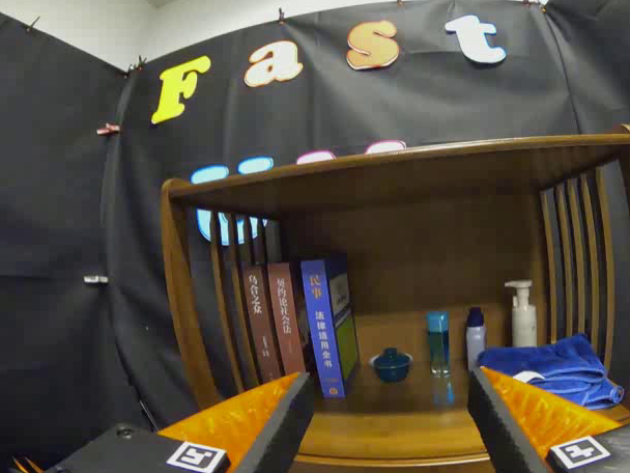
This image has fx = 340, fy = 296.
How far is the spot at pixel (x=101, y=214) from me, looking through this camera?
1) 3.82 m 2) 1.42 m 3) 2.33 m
2
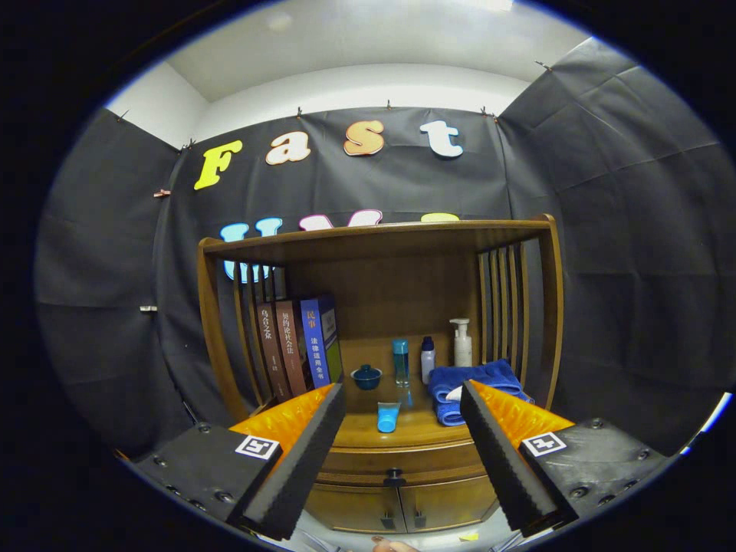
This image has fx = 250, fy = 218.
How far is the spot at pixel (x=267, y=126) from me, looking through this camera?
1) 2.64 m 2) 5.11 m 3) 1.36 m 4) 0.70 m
3
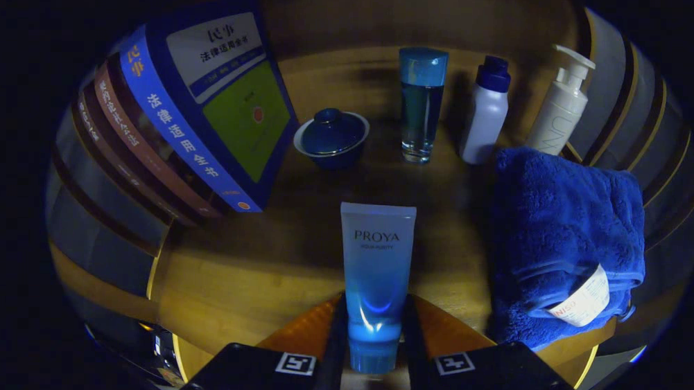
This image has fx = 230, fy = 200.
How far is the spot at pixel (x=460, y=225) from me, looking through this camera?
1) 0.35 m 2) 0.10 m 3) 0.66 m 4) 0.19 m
4
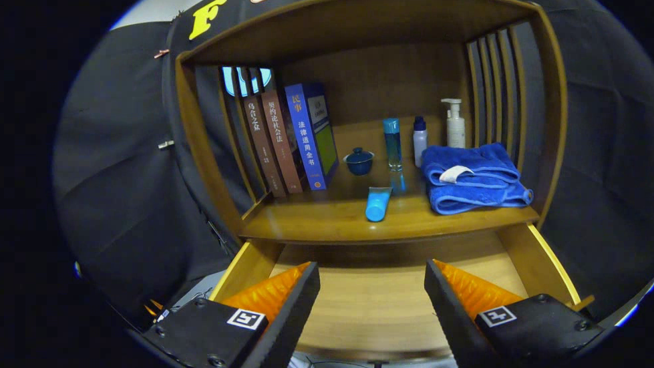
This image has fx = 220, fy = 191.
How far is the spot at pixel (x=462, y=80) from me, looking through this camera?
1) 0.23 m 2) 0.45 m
2
